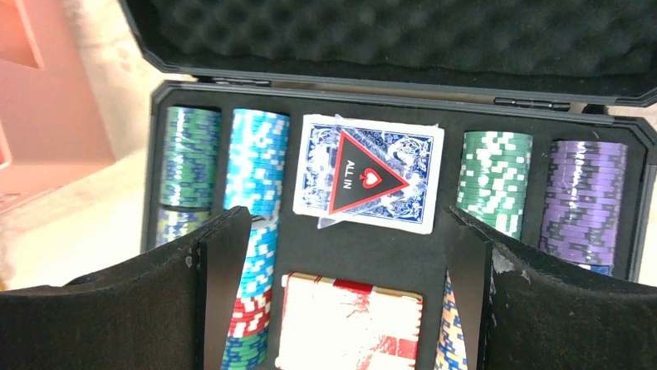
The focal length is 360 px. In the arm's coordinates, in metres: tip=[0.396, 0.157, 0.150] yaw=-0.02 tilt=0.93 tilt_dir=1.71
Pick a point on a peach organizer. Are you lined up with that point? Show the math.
Peach organizer: pixel (50, 145)
Going straight down, the gripper lands at: (369, 203)
Error right in the picture ~ -0.252 m
Error up in the picture ~ 0.041 m
Picture right, in the arm's axes = (cos(yaw), sin(yaw)) = (cos(-0.02), sin(-0.02)) = (1.000, -0.020)
Picture up, in the arm's axes = (-sin(yaw), cos(yaw)) = (0.020, 1.000)
Move = error right * picture right + error up * picture up = -0.252 * (1.000, -0.020) + 0.041 * (0.020, 1.000) = (-0.251, 0.046) m
Target = tip + move = (0.396, 0.157) + (-0.251, 0.046) = (0.145, 0.203) m
Length of the move = sqrt((-0.251)**2 + 0.046**2) = 0.255 m
Lined up (within 0.02 m)? 0.255 >= 0.02, so no
